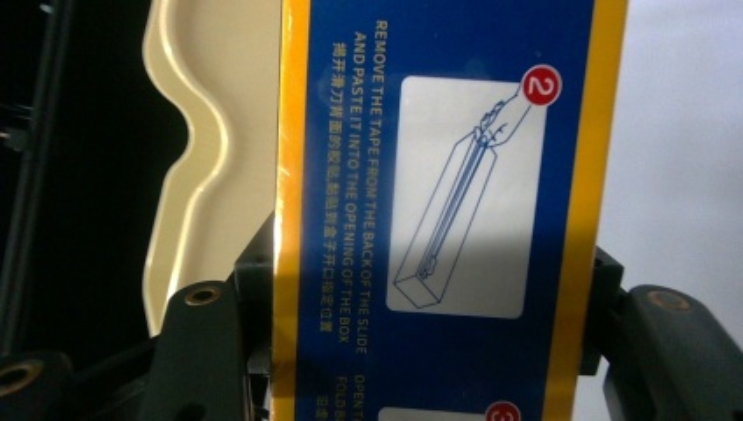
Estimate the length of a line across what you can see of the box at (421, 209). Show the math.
Actual size ≈ 5.7 cm
Edges: (276, 206), (597, 214)
Size in the image = √((597 − 276)² + (214 − 206)²) = 321 px
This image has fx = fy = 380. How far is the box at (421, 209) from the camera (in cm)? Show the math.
Distance from the camera = focal length × actual size ÷ size in the image = 380 × 5.7 ÷ 321 = 6.7 cm
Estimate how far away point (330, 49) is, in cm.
6.5
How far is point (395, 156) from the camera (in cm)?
6.7
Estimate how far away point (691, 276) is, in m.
0.17
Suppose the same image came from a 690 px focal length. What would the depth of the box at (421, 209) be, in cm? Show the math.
Distance from the camera = focal length × actual size ÷ size in the image = 690 × 5.7 ÷ 321 = 12.3 cm
